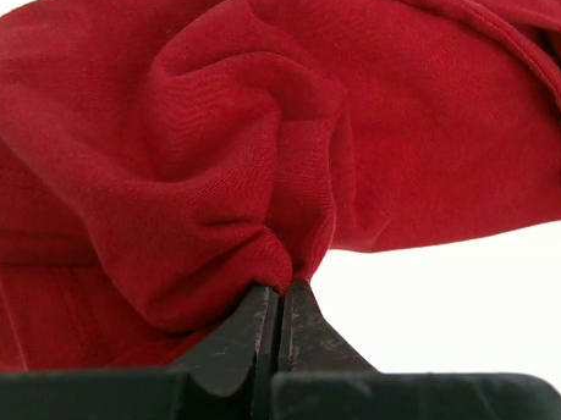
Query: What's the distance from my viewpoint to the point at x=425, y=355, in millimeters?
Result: 263 millimeters
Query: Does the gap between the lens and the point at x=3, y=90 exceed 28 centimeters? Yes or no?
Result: no
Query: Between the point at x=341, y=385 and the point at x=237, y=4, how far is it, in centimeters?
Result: 17.2 centimeters
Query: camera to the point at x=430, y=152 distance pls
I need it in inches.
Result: 9.2 inches
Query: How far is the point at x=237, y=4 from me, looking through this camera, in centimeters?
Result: 17.9 centimeters
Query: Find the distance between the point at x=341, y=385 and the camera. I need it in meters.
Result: 0.033 meters
